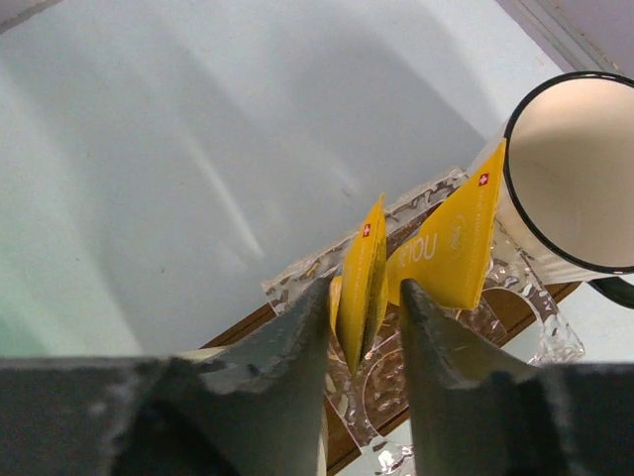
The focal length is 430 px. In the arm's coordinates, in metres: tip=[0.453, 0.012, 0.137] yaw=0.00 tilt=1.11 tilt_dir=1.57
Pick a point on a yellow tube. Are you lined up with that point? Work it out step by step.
Yellow tube: at (360, 273)
Where the gripper would land if it went straight down: (364, 288)
Gap right in the image ≈ -0.001 m
Gap up in the image ≈ 0.000 m
Image right, in the arm's axes = (cos(yaw), sin(yaw)) = (cos(0.00), sin(0.00)) = (1.000, 0.000)
Image up, in the arm's axes = (-sin(yaw), cos(yaw)) = (0.000, 1.000)
Move = gap right · image right + gap up · image up = -0.001 · (1.000, 0.000) + 0.000 · (0.000, 1.000) = (-0.001, 0.000) m
Goal = tip + move = (0.453, 0.012) + (-0.001, 0.000) = (0.452, 0.012) m
Distance to move = √((-0.001)² + 0.000²) = 0.001 m
Lined up (within 0.02 m)? 0.001 < 0.02, so yes
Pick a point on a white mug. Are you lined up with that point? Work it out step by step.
White mug: at (601, 169)
Where the gripper would land if it went straight down: (364, 288)
Gap right in the image ≈ 0.118 m
Gap up in the image ≈ 0.065 m
Image right, in the arm's axes = (cos(yaw), sin(yaw)) = (cos(0.00), sin(0.00)) = (1.000, 0.000)
Image up, in the arm's axes = (-sin(yaw), cos(yaw)) = (0.000, 1.000)
Move = gap right · image right + gap up · image up = 0.118 · (1.000, 0.000) + 0.065 · (0.000, 1.000) = (0.118, 0.065) m
Goal = tip + move = (0.453, 0.012) + (0.118, 0.065) = (0.571, 0.077) m
Distance to move = √(0.118² + 0.065²) = 0.135 m
Lined up (within 0.02 m)? 0.135 ≥ 0.02, so no
